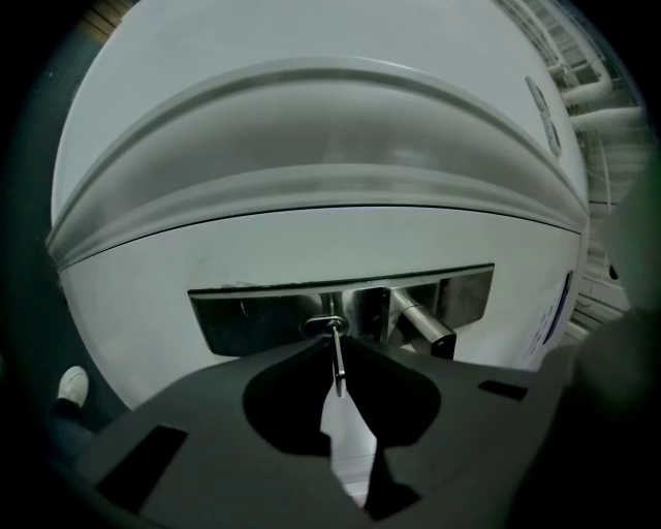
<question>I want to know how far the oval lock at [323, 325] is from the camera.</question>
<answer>roughly 12.0 cm</answer>
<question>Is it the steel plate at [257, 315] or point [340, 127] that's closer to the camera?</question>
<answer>point [340, 127]</answer>
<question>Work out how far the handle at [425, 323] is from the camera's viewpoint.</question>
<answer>roughly 10.0 cm</answer>
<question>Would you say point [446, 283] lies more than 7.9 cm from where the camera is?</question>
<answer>yes</answer>
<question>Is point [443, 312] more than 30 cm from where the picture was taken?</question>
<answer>no</answer>
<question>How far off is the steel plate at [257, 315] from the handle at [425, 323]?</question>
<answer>roughly 12.7 cm</answer>
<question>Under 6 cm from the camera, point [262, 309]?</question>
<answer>no</answer>
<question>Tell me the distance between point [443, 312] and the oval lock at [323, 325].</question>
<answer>roughly 11.6 cm</answer>
